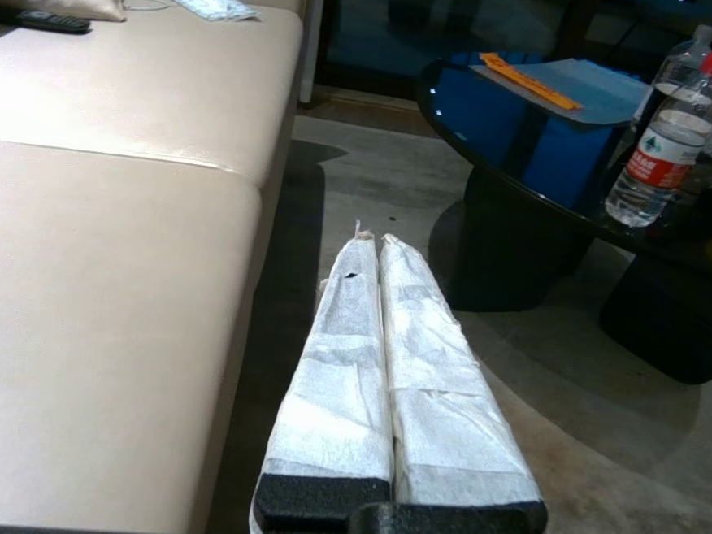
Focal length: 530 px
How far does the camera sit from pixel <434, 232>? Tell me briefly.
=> Estimated at 1434mm.
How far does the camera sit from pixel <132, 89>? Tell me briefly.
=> Estimated at 761mm.
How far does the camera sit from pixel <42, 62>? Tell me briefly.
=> Estimated at 782mm.
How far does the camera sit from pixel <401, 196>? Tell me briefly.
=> Estimated at 1563mm.
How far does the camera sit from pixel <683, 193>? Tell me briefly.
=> Estimated at 839mm.
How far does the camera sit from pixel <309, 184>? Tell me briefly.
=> Estimated at 1523mm.
